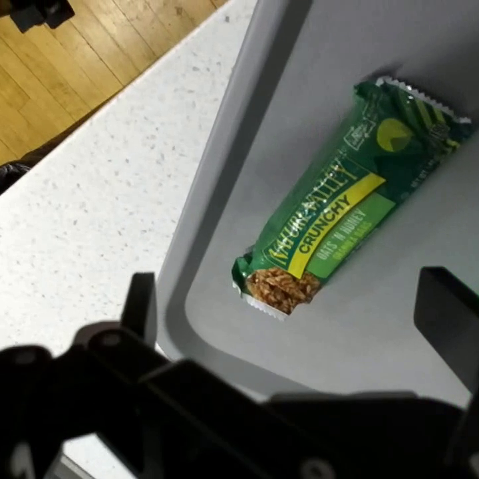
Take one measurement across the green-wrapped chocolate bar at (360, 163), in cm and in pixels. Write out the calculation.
Physical size ≈ 13.0 cm
Endpoints: (240, 289), (426, 96)
Size in the image = √((426 − 240)² + (289 − 96)²) = 268 px
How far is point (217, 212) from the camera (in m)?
0.27
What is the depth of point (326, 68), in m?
0.21
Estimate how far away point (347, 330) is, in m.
0.30
